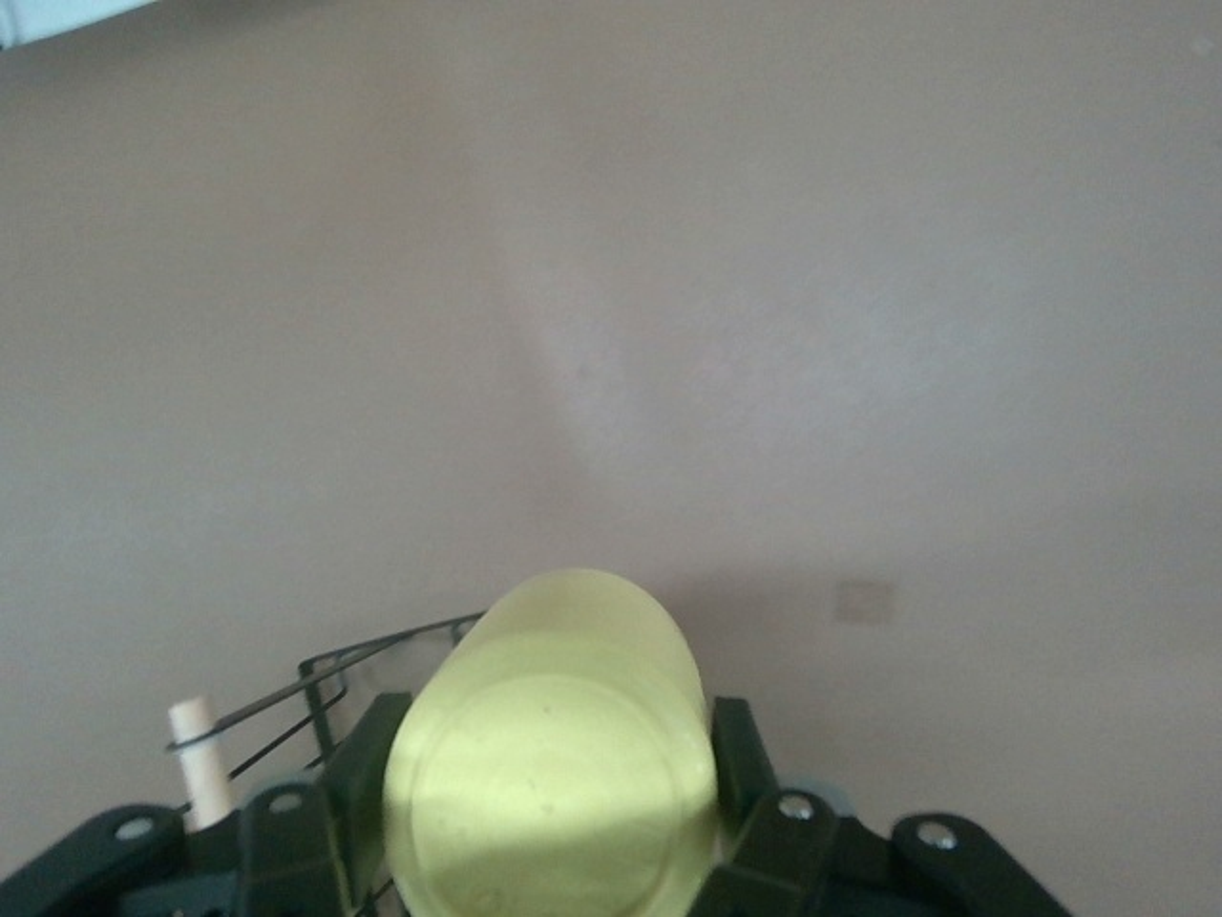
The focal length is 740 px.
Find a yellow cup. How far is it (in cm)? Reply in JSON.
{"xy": [554, 774], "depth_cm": 12.4}
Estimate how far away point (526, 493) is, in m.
0.433
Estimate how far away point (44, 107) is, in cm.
49.6
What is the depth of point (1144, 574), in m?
0.372
